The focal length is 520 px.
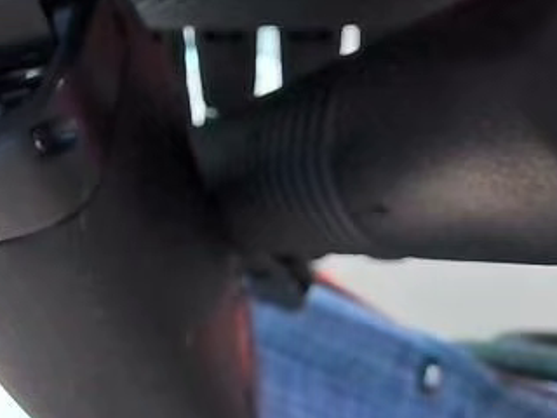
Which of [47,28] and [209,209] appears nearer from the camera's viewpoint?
[47,28]

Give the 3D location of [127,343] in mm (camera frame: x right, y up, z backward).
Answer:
(-19, -17, -65)

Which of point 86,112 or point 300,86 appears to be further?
point 300,86

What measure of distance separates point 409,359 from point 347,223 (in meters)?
0.246

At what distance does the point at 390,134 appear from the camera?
59 millimetres

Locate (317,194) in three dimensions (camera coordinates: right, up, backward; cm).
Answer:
(0.5, 0.2, -6.6)

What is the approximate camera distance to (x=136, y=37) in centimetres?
6.1

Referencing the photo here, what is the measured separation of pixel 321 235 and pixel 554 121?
0.030m

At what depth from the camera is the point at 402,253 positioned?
0.067 metres

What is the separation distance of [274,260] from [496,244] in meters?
0.074

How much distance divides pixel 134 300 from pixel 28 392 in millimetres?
22

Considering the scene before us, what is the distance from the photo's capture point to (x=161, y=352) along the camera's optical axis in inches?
2.65

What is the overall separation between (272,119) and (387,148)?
0.76 inches

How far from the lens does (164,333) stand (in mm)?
66

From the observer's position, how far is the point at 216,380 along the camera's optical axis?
7.6cm

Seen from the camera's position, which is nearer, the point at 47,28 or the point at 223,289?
the point at 47,28

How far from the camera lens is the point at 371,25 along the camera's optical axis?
79mm

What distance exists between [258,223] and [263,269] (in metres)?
0.059

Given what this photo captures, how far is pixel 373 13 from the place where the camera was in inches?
2.99

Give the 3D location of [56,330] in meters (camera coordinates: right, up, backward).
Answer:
(-0.027, -0.014, -0.061)

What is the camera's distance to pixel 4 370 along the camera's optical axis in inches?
2.60
